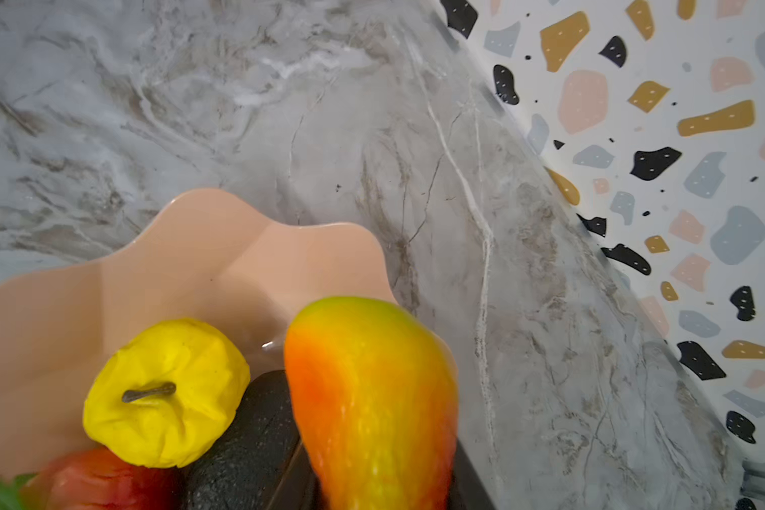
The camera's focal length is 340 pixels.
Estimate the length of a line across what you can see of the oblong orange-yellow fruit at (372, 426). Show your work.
Real size: about 3.6 cm
Opposite edges: (297, 426), (457, 426)
Size in the image = 457 - 297 = 160 px
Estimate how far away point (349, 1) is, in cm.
34.6
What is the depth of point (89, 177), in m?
0.225
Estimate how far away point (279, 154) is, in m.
0.279
